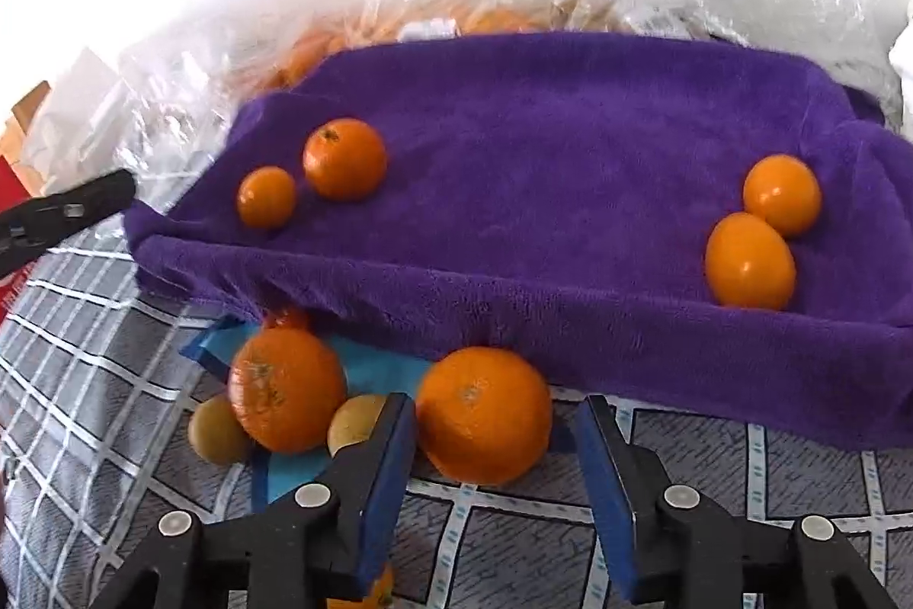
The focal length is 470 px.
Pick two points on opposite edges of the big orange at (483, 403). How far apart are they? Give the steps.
True size ≈ 3.8 cm
Edges: (483, 347), (483, 485)
Size in pixels = 485 - 347 = 138 px
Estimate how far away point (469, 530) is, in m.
0.123
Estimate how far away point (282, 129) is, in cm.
25.7
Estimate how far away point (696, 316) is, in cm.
11.6
